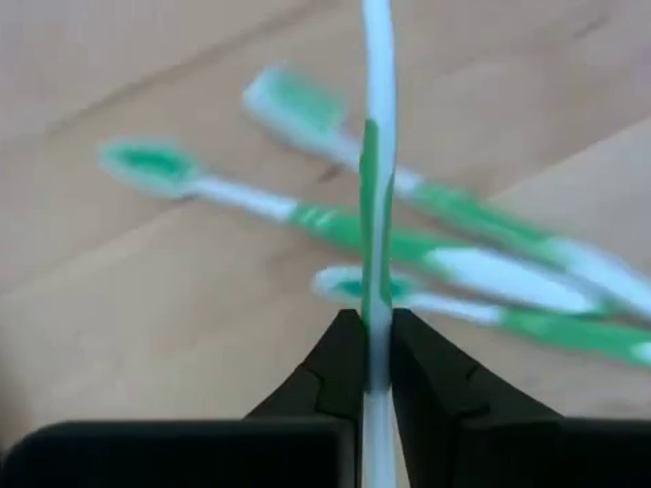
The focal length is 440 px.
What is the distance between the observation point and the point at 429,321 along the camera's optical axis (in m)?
0.152

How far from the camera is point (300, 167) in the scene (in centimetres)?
15.1

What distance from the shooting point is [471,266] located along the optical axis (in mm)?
148

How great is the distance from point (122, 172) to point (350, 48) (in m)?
0.089

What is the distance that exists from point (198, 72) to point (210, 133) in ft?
0.070

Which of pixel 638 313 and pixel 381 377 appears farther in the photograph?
pixel 638 313

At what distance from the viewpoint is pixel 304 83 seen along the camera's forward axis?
0.498ft

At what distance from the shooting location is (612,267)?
0.152m

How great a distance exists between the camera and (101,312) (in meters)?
0.148

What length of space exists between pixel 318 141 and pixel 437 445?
0.361ft

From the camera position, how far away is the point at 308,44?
152mm

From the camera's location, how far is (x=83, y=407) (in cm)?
14.7

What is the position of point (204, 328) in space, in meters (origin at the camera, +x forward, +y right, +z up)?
(0.149, -0.041, -0.029)

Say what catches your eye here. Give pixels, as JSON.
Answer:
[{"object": "white-and-green toothbrush", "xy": [370, 161]}]

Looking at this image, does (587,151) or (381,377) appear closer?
(381,377)

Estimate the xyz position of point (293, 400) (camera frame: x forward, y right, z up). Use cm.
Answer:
(6.3, -0.5, -2.2)

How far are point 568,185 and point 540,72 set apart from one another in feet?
0.135
